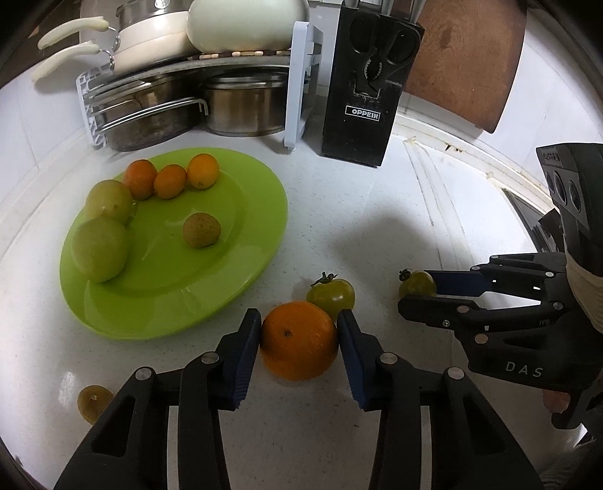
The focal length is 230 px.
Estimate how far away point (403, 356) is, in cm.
13.2
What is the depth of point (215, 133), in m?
0.306
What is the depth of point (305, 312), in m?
0.111
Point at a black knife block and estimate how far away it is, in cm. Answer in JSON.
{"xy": [362, 94], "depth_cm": 21.3}
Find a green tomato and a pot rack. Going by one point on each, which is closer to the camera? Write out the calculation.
Green tomato: pixel (334, 296), depth: about 13.0 cm
Pot rack: pixel (179, 103), depth: about 23.8 cm
Compare the depths: 13.0 < 23.8
Closer: green tomato
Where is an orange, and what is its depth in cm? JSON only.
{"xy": [298, 341], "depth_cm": 10.1}
